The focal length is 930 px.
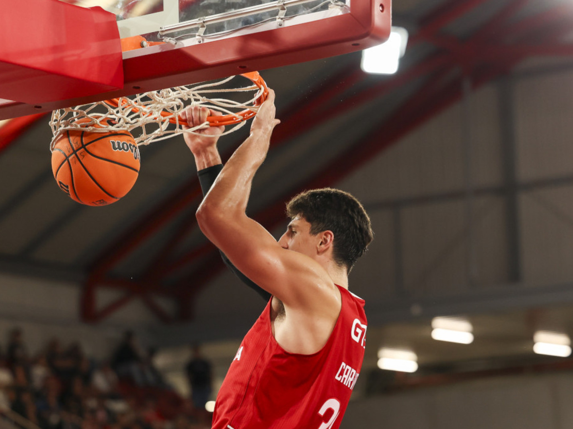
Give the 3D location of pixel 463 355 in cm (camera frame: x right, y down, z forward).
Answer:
(385, 307, 2037)

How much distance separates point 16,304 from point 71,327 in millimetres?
1406

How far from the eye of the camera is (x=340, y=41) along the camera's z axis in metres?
3.08

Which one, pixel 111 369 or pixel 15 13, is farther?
pixel 111 369

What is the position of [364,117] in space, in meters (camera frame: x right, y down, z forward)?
(1.53, -1.90, 18.27)

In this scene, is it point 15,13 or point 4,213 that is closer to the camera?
point 15,13

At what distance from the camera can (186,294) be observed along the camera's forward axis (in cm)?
2129

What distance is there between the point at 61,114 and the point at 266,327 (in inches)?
61.1

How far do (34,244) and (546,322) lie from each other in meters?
9.95

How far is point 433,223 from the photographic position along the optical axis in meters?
17.9

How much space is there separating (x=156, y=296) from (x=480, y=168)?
7.91 metres

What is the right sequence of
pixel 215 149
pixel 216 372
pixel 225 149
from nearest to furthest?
pixel 215 149
pixel 225 149
pixel 216 372

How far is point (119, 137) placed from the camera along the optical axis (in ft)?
13.9

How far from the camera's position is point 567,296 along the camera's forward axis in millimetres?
15849

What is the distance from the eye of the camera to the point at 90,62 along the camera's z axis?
338 centimetres

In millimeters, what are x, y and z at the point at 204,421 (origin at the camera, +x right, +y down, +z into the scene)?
(-1576, 4001, 17892)

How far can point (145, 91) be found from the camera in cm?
354

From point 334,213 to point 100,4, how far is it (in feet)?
3.97

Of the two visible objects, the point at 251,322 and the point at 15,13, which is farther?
the point at 251,322

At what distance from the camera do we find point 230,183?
3.28 meters

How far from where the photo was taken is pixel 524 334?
1875 centimetres

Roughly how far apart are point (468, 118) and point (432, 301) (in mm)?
3394

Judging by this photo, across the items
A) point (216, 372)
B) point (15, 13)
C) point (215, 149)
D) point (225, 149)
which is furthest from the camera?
point (216, 372)
